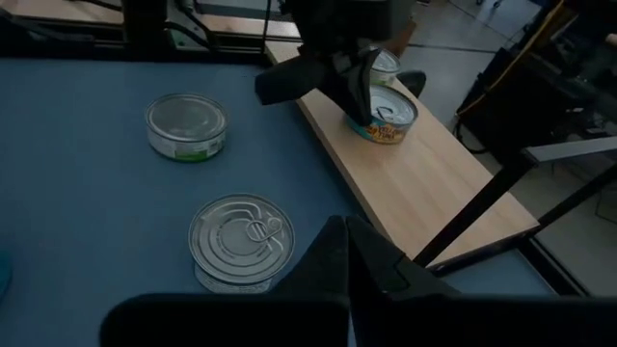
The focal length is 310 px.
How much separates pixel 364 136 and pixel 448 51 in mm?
3690

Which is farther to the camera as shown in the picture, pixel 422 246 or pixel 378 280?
pixel 422 246

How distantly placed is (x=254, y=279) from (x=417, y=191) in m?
0.194

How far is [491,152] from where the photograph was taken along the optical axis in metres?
2.176

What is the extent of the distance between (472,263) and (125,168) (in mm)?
380

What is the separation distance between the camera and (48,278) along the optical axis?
22.7 centimetres

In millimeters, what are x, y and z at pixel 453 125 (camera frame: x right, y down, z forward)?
(1058, -376, 2315)

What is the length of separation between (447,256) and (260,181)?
202 mm

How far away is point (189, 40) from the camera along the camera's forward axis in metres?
0.473

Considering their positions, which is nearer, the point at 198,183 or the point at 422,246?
the point at 422,246

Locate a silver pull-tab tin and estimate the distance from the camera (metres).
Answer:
(390, 115), 0.367 metres

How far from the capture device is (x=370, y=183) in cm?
32.2

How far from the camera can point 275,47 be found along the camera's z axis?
0.481m

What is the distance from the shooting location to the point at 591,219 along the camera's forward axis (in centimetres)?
190.5

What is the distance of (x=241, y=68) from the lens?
1.626 feet

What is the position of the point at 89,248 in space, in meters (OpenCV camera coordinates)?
(-0.178, 0.058, 0.248)

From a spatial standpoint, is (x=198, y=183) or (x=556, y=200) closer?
(x=198, y=183)

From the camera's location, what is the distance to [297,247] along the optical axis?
30.0 cm
